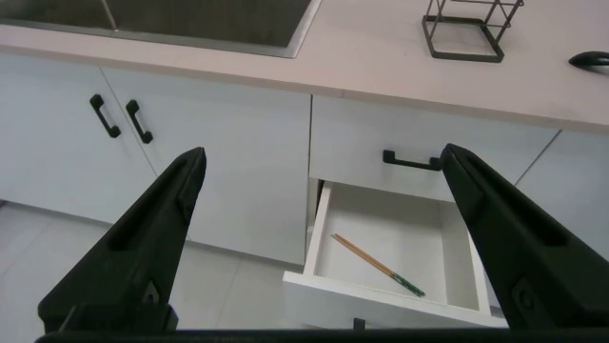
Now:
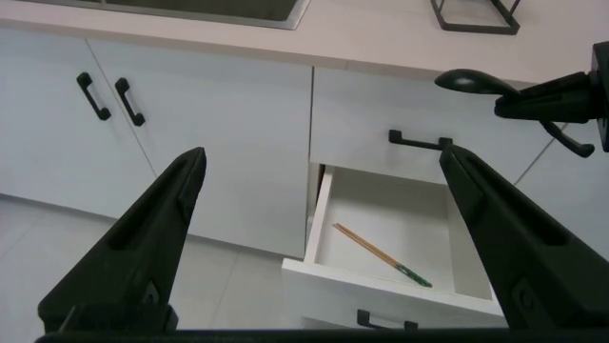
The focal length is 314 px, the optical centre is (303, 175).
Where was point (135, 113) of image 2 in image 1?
[144, 132]
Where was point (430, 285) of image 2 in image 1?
[423, 294]
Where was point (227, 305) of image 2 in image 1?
[230, 310]
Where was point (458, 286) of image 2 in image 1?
[450, 296]
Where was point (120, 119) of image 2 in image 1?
[129, 137]
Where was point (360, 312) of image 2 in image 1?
[356, 320]
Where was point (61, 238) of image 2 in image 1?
[68, 245]
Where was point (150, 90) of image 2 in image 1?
[159, 111]
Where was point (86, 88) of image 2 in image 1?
[98, 108]
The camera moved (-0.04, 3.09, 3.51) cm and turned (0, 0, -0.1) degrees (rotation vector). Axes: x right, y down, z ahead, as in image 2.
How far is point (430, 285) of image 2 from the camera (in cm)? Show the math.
Match in image 1: (423, 294)
Lens distortion: small
With the camera's turn undone = (423, 294) rotated by (0, 0, 0.1) degrees = (423, 294)
Shift in y = 294 - 285 = 9 px, too small to triangulate
Depth by eye ≈ 63.7 cm
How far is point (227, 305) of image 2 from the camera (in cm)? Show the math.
Match in image 1: (230, 310)
Lens distortion: small
With the camera's turn undone = (230, 310) rotated by (0, 0, 0.1) degrees = (230, 310)
Shift in y = 310 - 305 = 5 px, too small to triangulate
Depth by eye ≈ 95.4 cm
